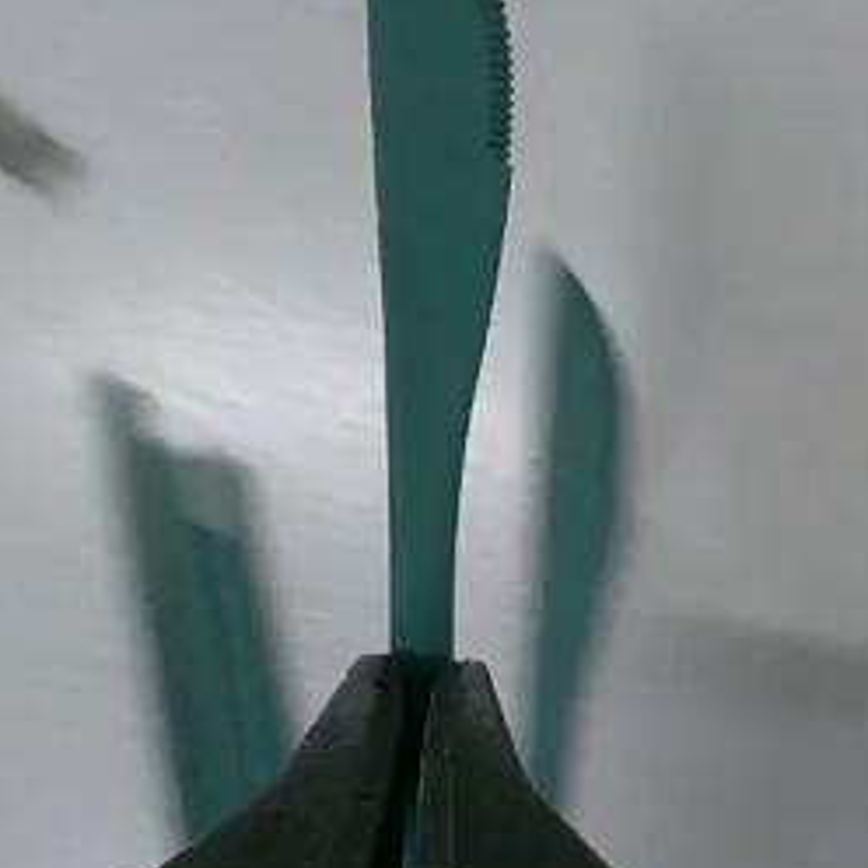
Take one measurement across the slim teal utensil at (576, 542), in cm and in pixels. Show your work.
Physical size ≈ 7.5 cm
Edge pixels: (566, 779), (588, 296)
Size in the image = √((588 - 566)² + (779 - 296)²) = 484 px
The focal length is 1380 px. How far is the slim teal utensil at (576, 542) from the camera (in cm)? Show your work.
Depth = focal length × physical size / size in the image = 1380 × 7.5 / 484 = 21.4 cm
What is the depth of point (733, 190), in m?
0.21
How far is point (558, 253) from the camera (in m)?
0.21
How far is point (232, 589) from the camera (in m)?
0.23
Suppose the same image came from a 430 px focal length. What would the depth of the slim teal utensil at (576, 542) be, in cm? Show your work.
Depth = focal length × physical size / size in the image = 430 × 7.5 / 484 = 6.7 cm
